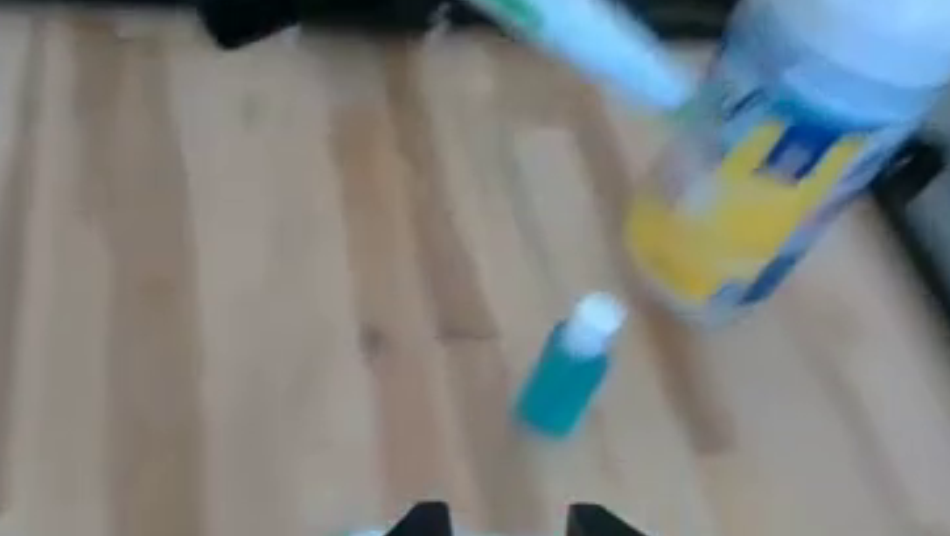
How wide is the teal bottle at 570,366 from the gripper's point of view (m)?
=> 0.033 m.
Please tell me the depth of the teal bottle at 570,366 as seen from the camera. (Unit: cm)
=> 42.5 cm.
